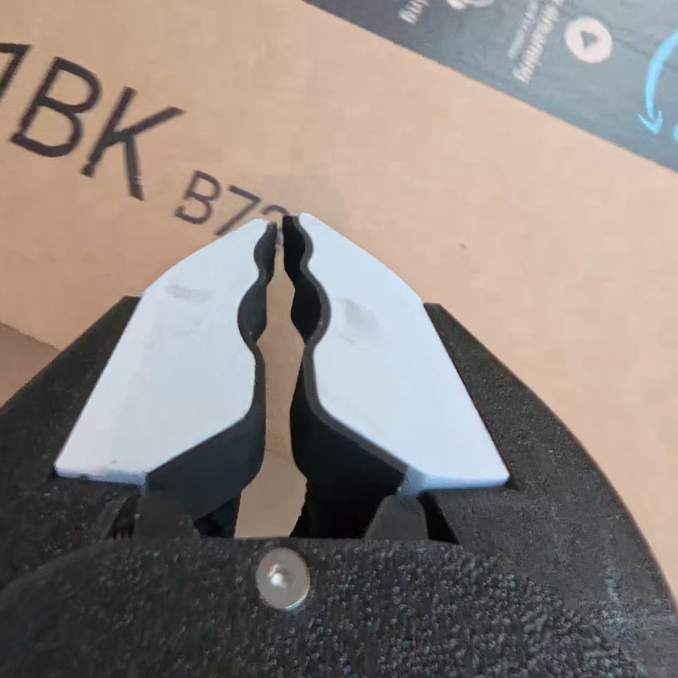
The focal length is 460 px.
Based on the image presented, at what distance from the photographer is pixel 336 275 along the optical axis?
103 mm

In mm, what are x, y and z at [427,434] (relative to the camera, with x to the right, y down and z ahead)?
(12, 13, 75)

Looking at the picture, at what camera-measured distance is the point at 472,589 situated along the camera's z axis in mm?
57

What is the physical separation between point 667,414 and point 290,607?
18.7 cm

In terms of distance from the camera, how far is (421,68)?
17.8 centimetres

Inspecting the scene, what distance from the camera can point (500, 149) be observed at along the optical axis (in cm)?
18.3

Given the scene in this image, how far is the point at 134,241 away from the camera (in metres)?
0.167

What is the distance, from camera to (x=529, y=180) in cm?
18.5

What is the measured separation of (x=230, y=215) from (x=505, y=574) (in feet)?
0.485

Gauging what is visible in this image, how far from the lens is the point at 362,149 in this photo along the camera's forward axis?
178mm

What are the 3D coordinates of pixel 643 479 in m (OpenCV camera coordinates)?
(0.106, 0.046, 0.193)

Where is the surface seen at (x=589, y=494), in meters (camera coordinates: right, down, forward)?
(0.033, 0.019, 0.072)

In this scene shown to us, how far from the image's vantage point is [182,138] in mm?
167

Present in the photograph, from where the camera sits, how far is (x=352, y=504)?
0.078 m
